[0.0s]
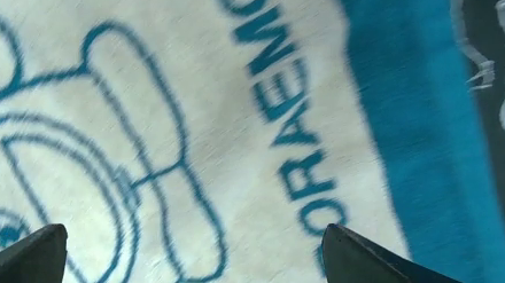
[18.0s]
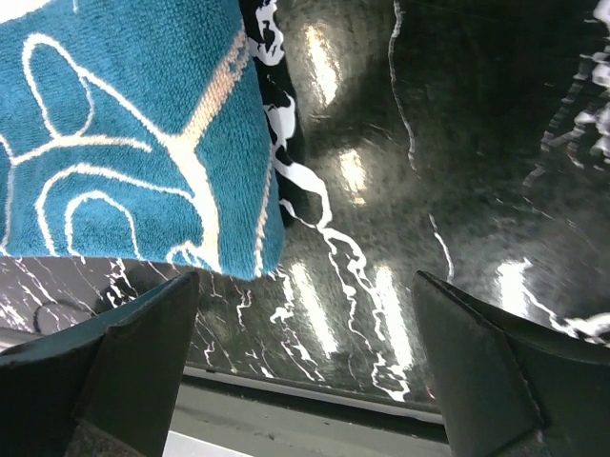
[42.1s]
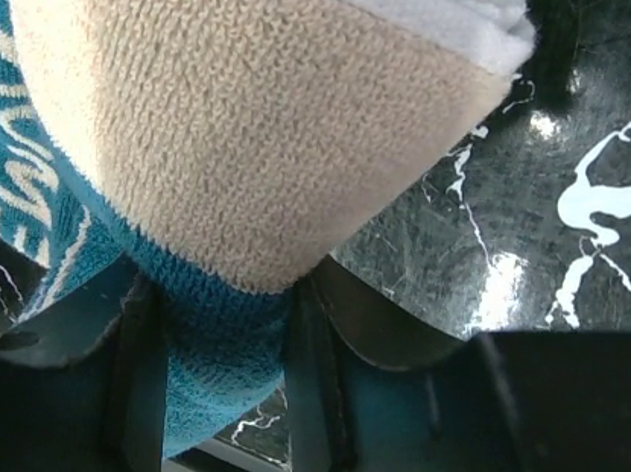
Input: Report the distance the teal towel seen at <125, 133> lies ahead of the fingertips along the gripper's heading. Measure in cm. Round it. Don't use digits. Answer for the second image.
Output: five centimetres
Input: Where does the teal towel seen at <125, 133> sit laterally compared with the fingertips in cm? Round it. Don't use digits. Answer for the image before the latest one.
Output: left: seven centimetres
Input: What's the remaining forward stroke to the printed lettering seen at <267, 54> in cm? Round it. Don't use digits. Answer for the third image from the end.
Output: eleven centimetres
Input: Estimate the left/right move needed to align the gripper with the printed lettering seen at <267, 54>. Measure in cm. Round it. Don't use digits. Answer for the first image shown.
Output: right: four centimetres
